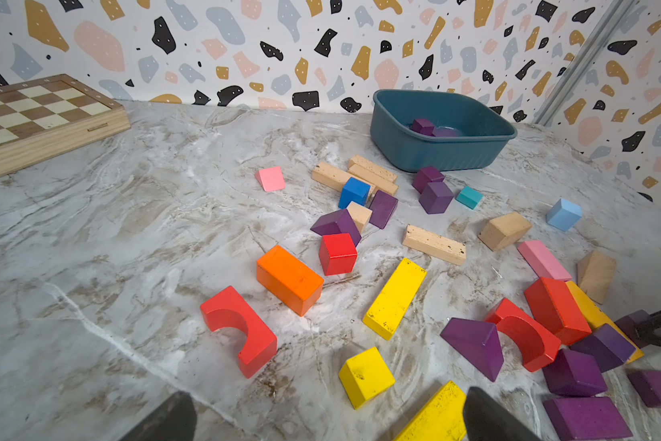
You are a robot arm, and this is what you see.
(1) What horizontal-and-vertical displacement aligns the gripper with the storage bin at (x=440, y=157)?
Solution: 17.7 centimeters right and 1.6 centimeters up
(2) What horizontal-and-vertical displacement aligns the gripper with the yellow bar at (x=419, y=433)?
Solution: 6.3 centimeters right and 10.4 centimeters down
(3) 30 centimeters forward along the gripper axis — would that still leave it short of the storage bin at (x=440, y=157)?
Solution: yes
